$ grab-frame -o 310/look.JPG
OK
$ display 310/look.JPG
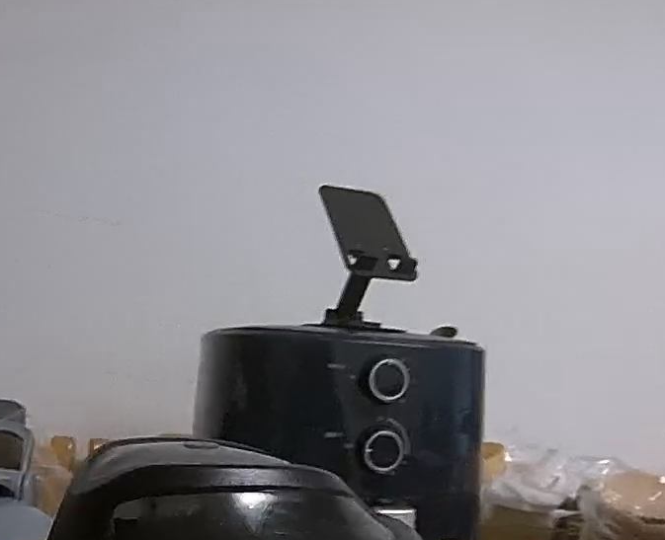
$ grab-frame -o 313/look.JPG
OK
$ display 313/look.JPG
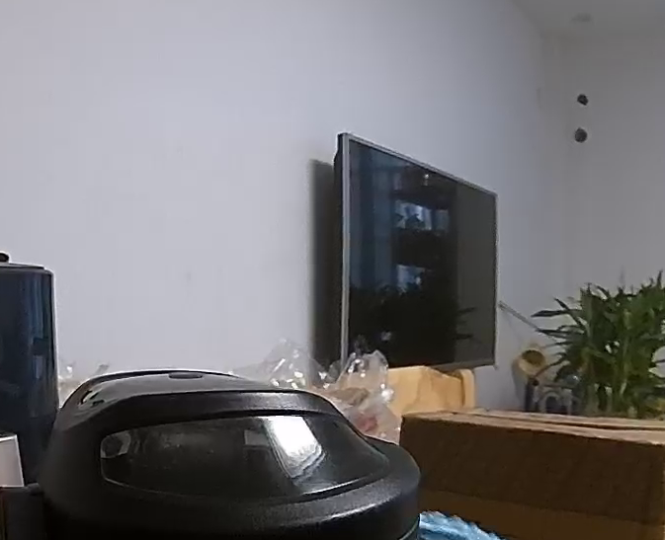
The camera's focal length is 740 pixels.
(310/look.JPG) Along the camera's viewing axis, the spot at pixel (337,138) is 1080 mm out.
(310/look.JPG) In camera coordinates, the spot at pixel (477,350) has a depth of 654 mm.
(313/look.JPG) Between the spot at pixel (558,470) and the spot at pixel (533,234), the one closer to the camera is the spot at pixel (558,470).
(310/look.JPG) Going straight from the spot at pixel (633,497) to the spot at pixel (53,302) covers 751 mm.
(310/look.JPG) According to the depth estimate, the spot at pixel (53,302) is 940 mm from the camera.
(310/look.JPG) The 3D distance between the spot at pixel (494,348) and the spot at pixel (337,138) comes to 394 mm.
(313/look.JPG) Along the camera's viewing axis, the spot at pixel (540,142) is 3155 mm out.
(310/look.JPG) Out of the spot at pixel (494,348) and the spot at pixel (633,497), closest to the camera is the spot at pixel (633,497).
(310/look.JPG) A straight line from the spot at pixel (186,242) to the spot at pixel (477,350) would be 492 mm long.
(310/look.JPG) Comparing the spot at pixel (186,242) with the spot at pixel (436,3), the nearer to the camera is the spot at pixel (186,242).
